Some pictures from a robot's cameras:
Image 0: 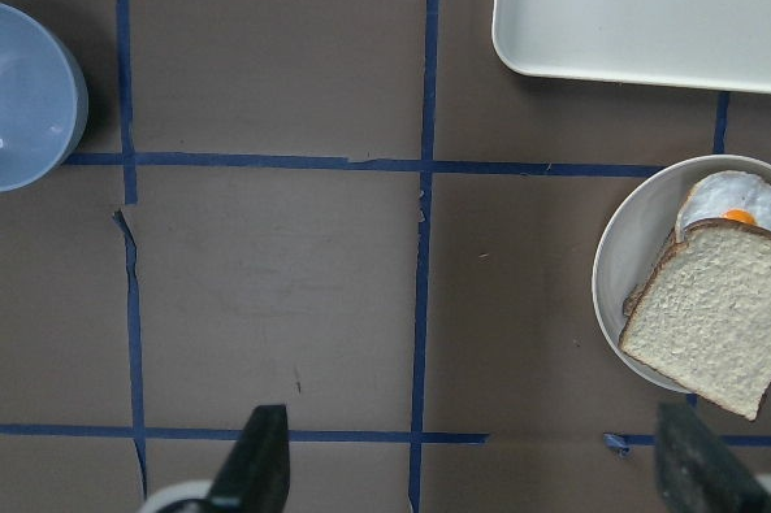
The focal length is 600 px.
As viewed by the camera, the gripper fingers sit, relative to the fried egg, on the left.
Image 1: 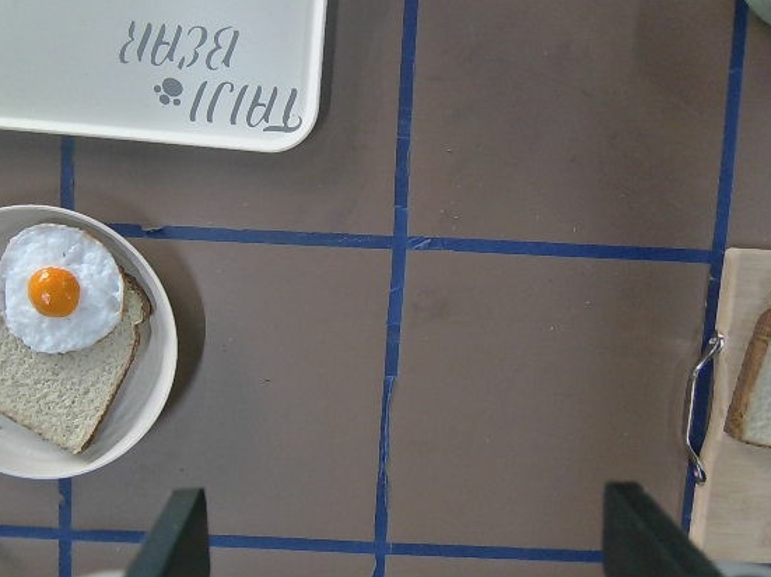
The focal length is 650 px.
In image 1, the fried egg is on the left.
